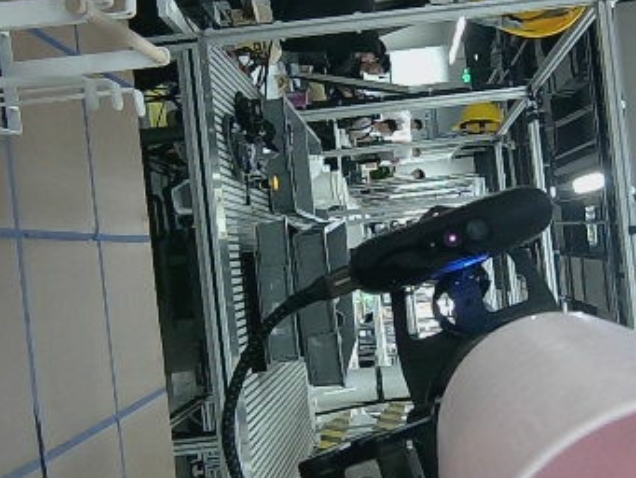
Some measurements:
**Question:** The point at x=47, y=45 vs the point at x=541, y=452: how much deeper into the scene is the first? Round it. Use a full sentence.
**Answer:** The camera's distance to the point at x=47, y=45 is greater than its distance to the point at x=541, y=452 by 92 centimetres.

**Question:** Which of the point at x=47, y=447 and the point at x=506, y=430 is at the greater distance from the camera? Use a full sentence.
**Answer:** In terms of distance to the camera, between the point at x=47, y=447 and the point at x=506, y=430 the larger belongs to the point at x=47, y=447.

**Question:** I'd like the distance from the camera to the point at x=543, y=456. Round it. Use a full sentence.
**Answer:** The point at x=543, y=456 lies at roughly 13 centimetres from the camera.

